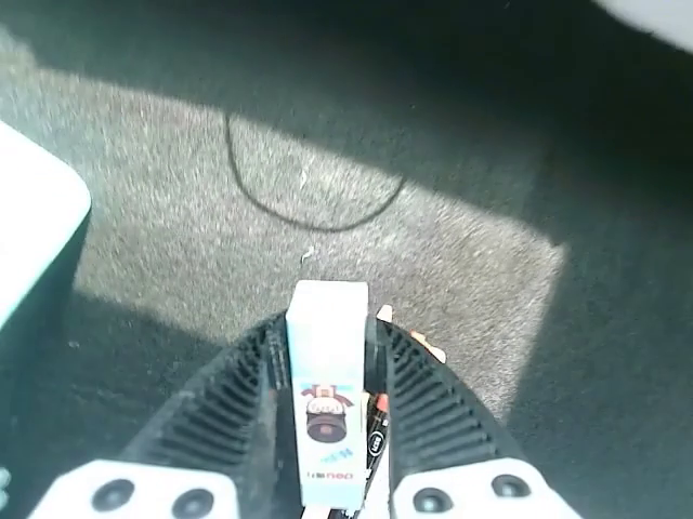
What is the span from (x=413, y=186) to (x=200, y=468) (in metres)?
0.196

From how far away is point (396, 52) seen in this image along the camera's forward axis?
254 millimetres

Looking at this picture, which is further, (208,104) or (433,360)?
(208,104)

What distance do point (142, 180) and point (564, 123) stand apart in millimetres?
221

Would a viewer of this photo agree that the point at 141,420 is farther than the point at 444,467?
Yes

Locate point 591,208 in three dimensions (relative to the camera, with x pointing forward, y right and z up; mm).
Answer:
(269, 137, 24)

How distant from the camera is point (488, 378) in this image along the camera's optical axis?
257mm

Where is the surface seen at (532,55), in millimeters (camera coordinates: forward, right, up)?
(265, 103, 105)

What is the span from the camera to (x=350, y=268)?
9.80 inches

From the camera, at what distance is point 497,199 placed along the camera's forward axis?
0.262 metres

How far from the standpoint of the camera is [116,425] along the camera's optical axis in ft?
0.750

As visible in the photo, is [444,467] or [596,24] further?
[596,24]

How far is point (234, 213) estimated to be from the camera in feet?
0.791

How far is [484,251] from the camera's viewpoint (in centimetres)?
26.0

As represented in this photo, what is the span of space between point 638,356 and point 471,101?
16.6cm

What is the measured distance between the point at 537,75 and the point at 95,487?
0.272 meters

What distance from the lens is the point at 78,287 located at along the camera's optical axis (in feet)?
0.752

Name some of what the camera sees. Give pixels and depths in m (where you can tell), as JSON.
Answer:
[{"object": "thin black cable", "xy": [330, 229]}, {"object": "small white eraser", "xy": [326, 390], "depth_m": 0.135}]
